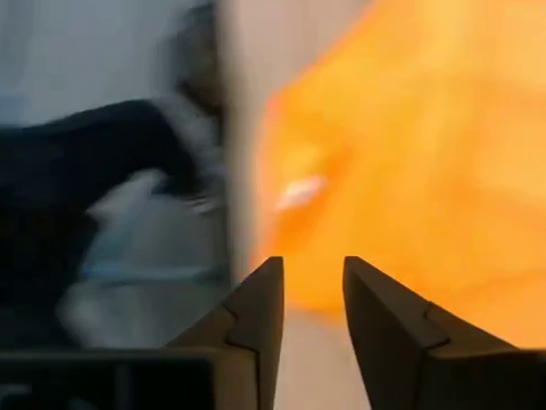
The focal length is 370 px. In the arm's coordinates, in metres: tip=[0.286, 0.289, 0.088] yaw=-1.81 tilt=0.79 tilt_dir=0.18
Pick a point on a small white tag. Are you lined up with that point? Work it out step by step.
Small white tag: pixel (303, 189)
Spot straight below the gripper: (376, 300)
Error right in the image: about -0.041 m
Error up in the image: about 0.069 m
Image right, in the arm's axes = (cos(yaw), sin(yaw)) = (cos(-1.81), sin(-1.81)) = (-0.237, -0.972)
Image up, in the arm's axes = (-sin(yaw), cos(yaw)) = (0.972, -0.237)
Move = error right * image right + error up * image up = -0.041 * (-0.237, -0.972) + 0.069 * (0.972, -0.237) = (0.077, 0.023) m
New position = tip + move = (0.286, 0.289) + (0.077, 0.023) = (0.363, 0.312) m
Length of the move = sqrt(0.077^2 + 0.023^2) = 0.080 m
Lined up (within 0.02 m)? 0.080 >= 0.02, so no
